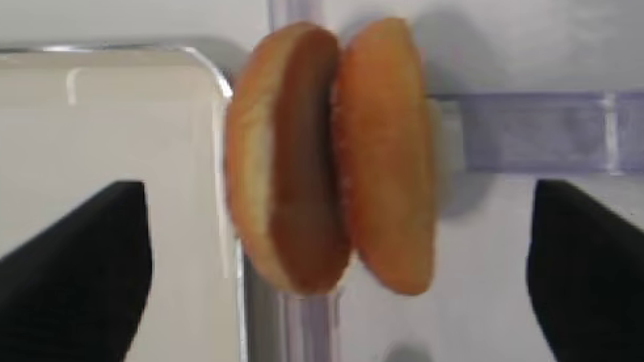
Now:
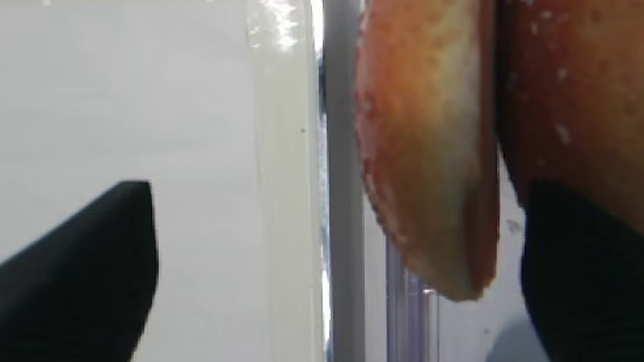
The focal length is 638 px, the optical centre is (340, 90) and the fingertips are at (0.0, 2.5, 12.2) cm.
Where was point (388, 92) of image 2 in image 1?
[233, 155]
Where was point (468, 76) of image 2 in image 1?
[265, 143]
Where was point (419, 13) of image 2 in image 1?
[242, 108]
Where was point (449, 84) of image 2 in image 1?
[254, 148]
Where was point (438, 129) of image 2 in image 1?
[249, 173]
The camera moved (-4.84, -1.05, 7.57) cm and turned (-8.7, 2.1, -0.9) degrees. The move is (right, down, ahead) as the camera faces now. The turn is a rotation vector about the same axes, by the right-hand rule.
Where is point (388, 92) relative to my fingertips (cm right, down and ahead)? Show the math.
Same point in image 1: (233, 155)
Lens distortion: small
With the camera's turn undone = (233, 155) rotated by (8.7, -2.1, 0.9) degrees = (209, 56)
Disparity in x = 209 − 388 = -179 px
Pixels from centre = 209 − 340 = -131 px
Depth = (focal length × move right − pixels from centre × move ahead) / disparity = (638 × (-4.84) − (-131) × 7.57) / (-179) = (-3087.92 − (-991.67)) / (-179) = -2096.25 / (-179) = 11.7 cm
Right of the camera = (x − centre x) × depth / focal length = (388 − 340) × 11.7 / 638 = 0.9 cm
Down from the camera = (y − centre y) × depth / focal length = (92 − 90) × 11.7 / 638 = 0.0 cm
Offset = (right, down, depth) − fingertips = (0.9, 0.0, 11.7) − (0.0, 2.5, 12.2) = (0.9, -2.5, -0.5) cm
Would the fingertips close on that exact spot? no
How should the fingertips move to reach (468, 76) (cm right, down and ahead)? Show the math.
Same point in image 1: (265, 143)
Lens distortion: small
With the camera's turn undone = (265, 143) rotated by (8.7, -2.1, 0.9) degrees = (241, 45)
Disparity in x = 241 − 468 = -227 px
Pixels from centre = 241 − 340 = -99 px
Depth = (focal length × move right − pixels from centre × move ahead) / disparity = (638 × (-4.84) − (-99) × 7.57) / (-227) = (-3087.92 − (-749.43)) / (-227) = -2338.49 / (-227) = 10.3 cm
Right of the camera = (x − centre x) × depth / focal length = (468 − 340) × 10.3 / 638 = 2.1 cm
Down from the camera = (y − centre y) × depth / focal length = (76 − 90) × 10.3 / 638 = -0.2 cm
Offset = (right, down, depth) − fingertips = (2.1, -0.2, 10.3) − (0.0, 2.5, 12.2) = (2.1, -2.7, -1.9) cm
Would the fingertips close on that exact spot? no
